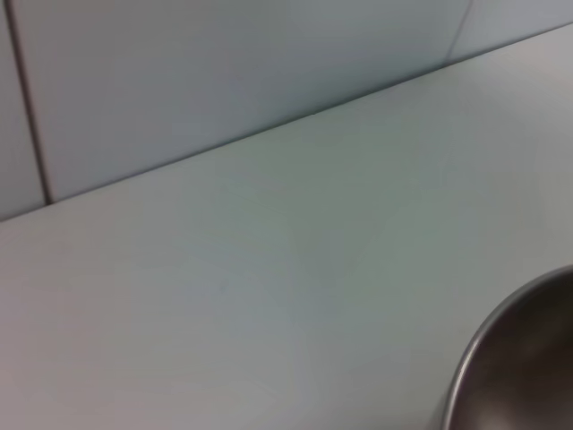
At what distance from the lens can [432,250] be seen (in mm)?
358

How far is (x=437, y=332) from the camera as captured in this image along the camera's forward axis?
0.313 m

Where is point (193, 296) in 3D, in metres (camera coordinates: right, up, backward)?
(-0.049, -0.045, -0.306)

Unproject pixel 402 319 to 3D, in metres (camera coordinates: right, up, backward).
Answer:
(0.070, -0.059, -0.316)

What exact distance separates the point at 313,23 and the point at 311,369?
23.0cm

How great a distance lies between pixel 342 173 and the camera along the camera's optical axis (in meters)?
0.396

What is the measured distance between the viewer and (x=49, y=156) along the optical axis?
0.310 m

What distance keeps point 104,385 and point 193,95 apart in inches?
7.16

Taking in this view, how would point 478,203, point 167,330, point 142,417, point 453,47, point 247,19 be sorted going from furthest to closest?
point 453,47
point 478,203
point 247,19
point 167,330
point 142,417

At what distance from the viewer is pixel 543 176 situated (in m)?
0.429

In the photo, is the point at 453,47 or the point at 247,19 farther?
the point at 453,47

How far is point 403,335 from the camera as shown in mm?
309

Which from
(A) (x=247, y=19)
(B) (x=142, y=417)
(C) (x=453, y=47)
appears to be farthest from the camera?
(C) (x=453, y=47)

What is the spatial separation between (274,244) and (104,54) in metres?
0.145

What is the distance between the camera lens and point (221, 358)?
28.3cm

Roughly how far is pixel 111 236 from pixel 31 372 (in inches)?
3.55

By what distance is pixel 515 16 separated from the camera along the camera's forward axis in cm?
55.0

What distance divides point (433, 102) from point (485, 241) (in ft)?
0.521

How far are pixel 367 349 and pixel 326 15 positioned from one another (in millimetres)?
226

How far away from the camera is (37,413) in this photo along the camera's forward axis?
251 mm

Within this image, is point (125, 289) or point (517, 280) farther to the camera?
point (517, 280)

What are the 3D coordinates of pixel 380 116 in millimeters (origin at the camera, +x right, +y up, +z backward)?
(82, 83, -451)

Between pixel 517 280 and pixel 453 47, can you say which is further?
pixel 453 47
